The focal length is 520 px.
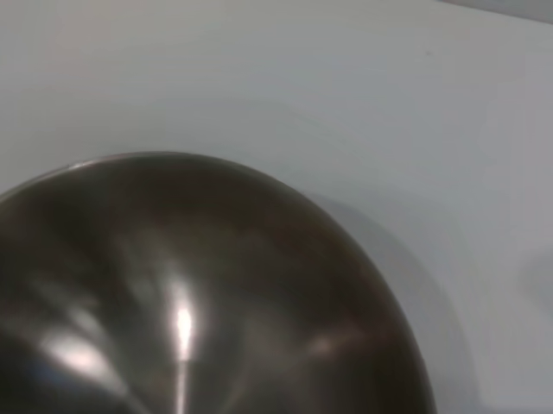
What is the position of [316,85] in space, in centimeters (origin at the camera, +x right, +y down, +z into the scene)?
(2.2, -7.8, 33.2)

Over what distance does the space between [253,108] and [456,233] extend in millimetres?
143

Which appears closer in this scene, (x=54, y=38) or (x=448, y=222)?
(x=448, y=222)

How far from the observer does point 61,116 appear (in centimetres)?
33.3

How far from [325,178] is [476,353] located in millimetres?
121

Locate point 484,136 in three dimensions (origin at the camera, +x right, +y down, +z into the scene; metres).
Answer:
(0.117, -0.042, 0.306)

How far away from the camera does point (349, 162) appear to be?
30.6 cm

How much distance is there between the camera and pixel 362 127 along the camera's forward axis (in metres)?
0.316

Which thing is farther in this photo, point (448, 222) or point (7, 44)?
point (7, 44)

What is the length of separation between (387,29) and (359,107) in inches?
2.56

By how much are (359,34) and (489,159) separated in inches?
4.72

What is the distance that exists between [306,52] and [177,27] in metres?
0.091

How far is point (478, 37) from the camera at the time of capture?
1.114 ft

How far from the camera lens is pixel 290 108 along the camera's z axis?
1.069ft

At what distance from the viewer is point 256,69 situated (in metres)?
0.340

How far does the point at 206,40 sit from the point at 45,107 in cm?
11.3

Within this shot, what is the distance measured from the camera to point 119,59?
35.0 cm

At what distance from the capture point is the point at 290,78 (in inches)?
13.20

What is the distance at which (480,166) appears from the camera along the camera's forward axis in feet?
0.976

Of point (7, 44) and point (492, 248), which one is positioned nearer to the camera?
point (492, 248)

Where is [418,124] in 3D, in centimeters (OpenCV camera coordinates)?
(8.1, -5.0, 31.3)
